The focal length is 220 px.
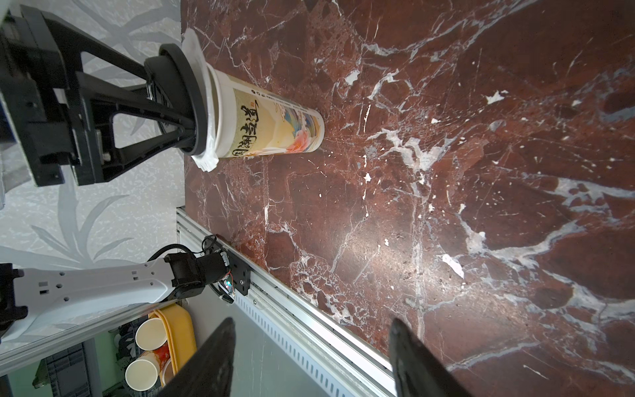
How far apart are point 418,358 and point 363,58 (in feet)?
0.99

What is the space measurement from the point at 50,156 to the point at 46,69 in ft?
0.16

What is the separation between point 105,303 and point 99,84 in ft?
1.13

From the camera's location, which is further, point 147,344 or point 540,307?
point 147,344

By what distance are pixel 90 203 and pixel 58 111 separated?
0.62 m

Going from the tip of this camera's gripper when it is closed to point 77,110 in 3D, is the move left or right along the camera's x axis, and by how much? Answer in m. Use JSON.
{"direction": "left", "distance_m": 0.141}

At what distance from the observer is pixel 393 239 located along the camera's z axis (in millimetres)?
281

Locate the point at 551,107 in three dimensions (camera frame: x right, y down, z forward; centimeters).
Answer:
(19.9, -7.1, 18.4)

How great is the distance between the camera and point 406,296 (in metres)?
0.28

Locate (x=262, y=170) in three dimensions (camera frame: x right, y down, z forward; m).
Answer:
(-0.094, -0.052, 0.434)

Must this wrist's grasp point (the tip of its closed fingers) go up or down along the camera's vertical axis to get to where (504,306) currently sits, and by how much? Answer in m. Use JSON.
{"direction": "down", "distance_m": 0.047}

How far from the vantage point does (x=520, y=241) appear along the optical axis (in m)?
0.20

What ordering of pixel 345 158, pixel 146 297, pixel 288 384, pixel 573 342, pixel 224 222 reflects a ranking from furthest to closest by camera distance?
pixel 224 222, pixel 288 384, pixel 146 297, pixel 345 158, pixel 573 342

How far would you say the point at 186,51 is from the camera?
0.20 m

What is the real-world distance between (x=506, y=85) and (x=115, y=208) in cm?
84.8

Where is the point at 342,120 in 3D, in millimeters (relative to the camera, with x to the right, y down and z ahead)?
(45, -103, 310)

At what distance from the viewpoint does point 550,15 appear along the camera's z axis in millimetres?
179

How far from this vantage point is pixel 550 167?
0.19 metres

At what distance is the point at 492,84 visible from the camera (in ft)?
0.67

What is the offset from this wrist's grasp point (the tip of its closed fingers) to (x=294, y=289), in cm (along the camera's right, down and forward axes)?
(-3.0, 10.5, 31.5)

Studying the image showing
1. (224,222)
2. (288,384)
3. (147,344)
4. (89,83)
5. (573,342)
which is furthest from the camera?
(147,344)

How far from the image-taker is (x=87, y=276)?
330 mm

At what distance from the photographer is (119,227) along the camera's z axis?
2.108 feet

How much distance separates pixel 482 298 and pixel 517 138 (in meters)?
0.15

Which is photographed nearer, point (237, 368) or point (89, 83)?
point (89, 83)

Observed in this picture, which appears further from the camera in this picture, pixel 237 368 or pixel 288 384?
pixel 237 368

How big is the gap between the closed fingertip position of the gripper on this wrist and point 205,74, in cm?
19.3
